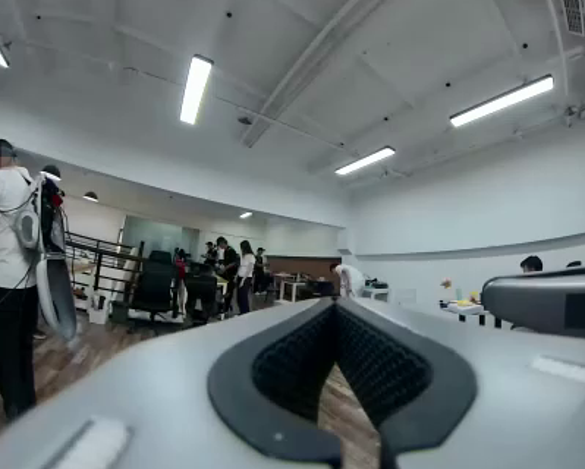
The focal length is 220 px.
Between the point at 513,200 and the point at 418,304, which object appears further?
the point at 418,304

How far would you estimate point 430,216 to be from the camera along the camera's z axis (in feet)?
12.163

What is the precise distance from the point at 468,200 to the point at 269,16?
4099 mm

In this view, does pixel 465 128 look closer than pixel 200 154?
Yes

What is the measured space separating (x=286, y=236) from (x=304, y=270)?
1562 millimetres

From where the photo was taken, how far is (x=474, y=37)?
4.142 feet

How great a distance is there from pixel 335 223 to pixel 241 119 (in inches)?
139.08

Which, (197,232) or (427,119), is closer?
(427,119)

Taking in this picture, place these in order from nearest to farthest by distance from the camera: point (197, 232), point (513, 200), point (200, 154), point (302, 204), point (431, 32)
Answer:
point (431, 32) < point (513, 200) < point (200, 154) < point (302, 204) < point (197, 232)

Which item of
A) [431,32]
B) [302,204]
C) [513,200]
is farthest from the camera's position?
[302,204]

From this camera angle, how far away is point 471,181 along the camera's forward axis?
298.7 centimetres

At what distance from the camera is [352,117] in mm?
3161

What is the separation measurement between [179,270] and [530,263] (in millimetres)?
5203

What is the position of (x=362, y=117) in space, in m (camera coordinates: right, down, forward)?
(1.106, -1.885, 3.106)

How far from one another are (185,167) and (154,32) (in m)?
2.218

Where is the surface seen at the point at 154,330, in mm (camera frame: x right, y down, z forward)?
(-2048, 1459, 3083)

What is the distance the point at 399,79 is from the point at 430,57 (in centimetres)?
50.7

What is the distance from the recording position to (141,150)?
3.362 m

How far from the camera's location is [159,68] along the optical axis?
2.618 m

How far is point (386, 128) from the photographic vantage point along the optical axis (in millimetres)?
3177

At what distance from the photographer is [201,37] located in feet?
6.795

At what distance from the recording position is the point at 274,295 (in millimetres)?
7634

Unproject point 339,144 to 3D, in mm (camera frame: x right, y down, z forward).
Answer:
(881, -1747, 3955)
